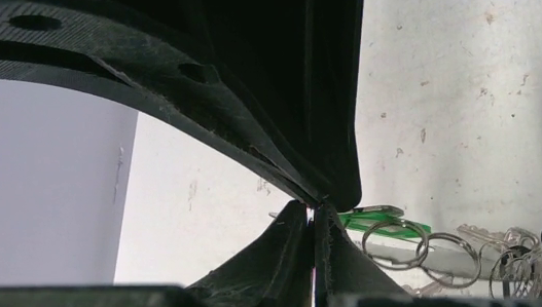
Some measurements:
Prompt: Please report the distance between the lens and point (391, 177). Use m. Answer in a sentence.
Response: I'd estimate 0.341 metres.

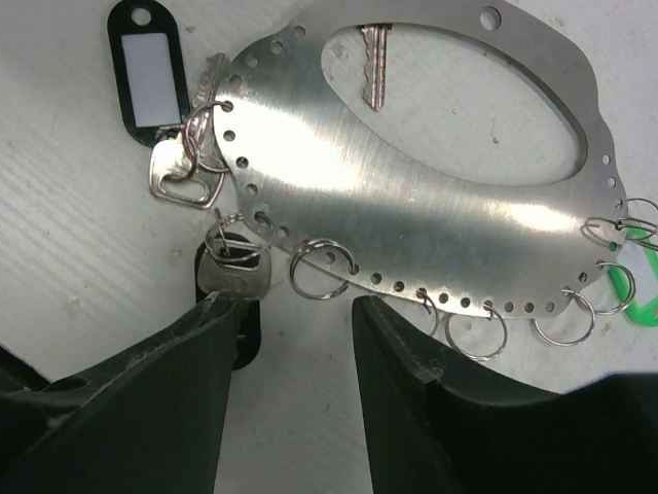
Prompt: Please report the distance between the lens and point (621, 301). Use m. Answer in a sentence.
Response: I'd estimate 0.202 metres.

